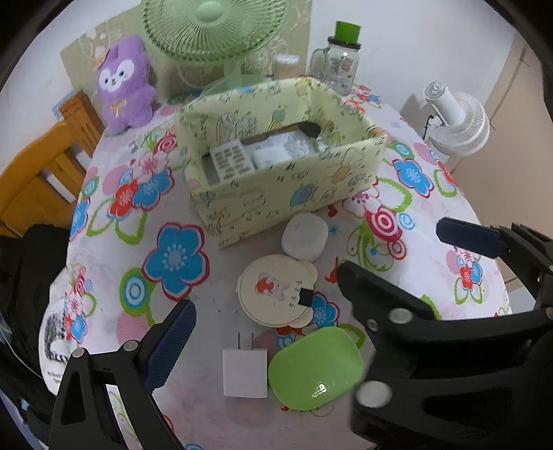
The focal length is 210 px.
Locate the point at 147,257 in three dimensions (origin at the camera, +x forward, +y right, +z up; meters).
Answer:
(0.222, -0.160, -0.019)

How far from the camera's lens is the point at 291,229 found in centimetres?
22.3

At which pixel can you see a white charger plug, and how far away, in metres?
(244,376), 0.157 metres

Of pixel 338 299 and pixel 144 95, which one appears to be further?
pixel 144 95

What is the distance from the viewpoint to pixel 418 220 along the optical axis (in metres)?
0.26

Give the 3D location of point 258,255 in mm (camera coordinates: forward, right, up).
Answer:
(228, -22, -15)

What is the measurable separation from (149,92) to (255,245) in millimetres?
401

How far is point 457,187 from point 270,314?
1.351 feet

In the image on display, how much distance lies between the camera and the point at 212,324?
0.644ft

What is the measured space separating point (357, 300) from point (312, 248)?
0.14 metres

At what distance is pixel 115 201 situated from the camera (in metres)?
0.26

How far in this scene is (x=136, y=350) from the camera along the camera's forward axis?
0.208 ft

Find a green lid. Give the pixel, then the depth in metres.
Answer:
(316, 369), 0.174 metres

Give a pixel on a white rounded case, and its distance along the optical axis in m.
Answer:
(304, 241), 0.218 m

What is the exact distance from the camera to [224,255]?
226mm

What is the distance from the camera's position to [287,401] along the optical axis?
16.1 centimetres

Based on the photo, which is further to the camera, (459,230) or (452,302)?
(452,302)

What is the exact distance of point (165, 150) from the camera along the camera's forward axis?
0.986ft

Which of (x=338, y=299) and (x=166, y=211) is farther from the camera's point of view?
(x=166, y=211)

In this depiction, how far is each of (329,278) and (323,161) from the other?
0.396ft
